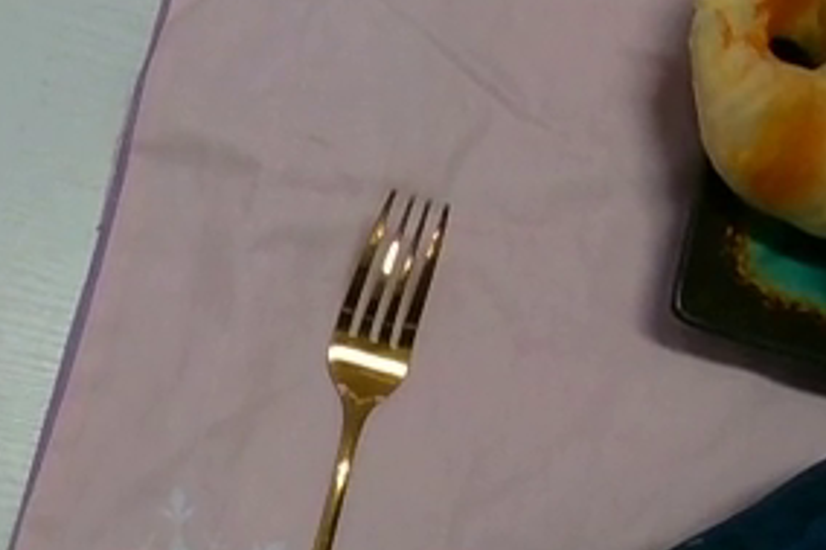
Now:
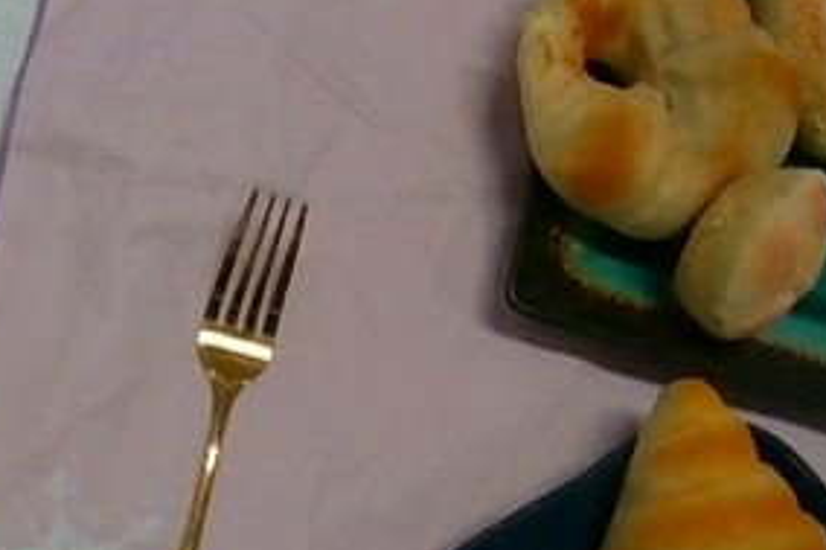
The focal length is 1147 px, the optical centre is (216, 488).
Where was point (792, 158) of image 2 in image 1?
out of view
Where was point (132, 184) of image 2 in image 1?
[260, 186]
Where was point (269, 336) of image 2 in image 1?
[404, 350]
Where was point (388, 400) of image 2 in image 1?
[535, 418]
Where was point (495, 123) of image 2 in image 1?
[663, 111]
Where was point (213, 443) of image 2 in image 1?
[343, 465]
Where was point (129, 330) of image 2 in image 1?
[254, 343]
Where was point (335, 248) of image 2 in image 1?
[480, 253]
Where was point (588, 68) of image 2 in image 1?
[773, 47]
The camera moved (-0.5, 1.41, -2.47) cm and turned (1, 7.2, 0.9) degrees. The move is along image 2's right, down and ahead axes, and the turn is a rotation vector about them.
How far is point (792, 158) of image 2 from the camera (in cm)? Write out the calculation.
Match in image 1: out of view, so can't triangulate
Depth by eye ≈ 45.7 cm
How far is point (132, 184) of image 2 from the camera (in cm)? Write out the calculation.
Match in image 1: (260, 186)
Lens distortion: small
With the camera's turn undone = (260, 186) rotated by (-1, -7.2, -0.9) degrees = (111, 207)
Disparity in y = 207 - 184 = 23 px
Pixels from centre = 207 - 488 = -281 px
Depth = (focal length · move down - pixels from centre · move ahead) / disparity = (1147 · 1.41 - (-281) · (-2.47)) / 23 = (1617.27 - 694.07) / 23 = 923.2 / 23 = 40.1 cm
